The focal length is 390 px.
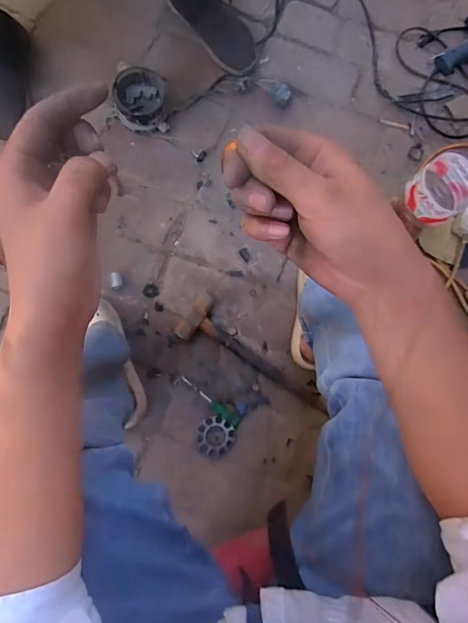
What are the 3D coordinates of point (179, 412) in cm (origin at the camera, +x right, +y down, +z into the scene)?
(-10.9, 20.3, 78.4)

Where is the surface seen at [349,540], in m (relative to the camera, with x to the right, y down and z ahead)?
(0.117, 0.231, 0.393)

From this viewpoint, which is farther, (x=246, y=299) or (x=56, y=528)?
(x=246, y=299)

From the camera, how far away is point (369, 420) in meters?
0.366

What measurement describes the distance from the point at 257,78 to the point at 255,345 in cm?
60.3

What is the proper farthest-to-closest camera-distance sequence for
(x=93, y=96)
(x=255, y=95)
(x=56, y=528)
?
(x=255, y=95)
(x=56, y=528)
(x=93, y=96)

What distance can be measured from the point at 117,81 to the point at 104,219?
282mm

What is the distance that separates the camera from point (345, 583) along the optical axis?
0.398 m

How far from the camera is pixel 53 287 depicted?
22.2 cm

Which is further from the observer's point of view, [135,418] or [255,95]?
[255,95]

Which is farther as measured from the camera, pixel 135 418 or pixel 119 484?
pixel 135 418

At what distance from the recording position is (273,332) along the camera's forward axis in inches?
31.97

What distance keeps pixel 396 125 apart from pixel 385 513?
2.779 feet

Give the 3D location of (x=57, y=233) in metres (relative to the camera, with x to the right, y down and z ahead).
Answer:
(-0.097, -0.043, 0.213)

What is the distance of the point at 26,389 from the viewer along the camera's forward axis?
23.4 cm

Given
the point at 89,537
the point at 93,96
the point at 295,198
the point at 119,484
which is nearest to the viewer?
the point at 295,198

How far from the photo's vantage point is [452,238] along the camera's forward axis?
0.857m

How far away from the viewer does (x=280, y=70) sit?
0.889 metres

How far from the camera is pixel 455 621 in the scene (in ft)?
0.777

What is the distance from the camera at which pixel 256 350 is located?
807 millimetres

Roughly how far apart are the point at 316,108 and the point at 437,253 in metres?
0.426

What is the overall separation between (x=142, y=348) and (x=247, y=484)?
1.125 ft

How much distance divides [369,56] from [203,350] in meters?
0.789
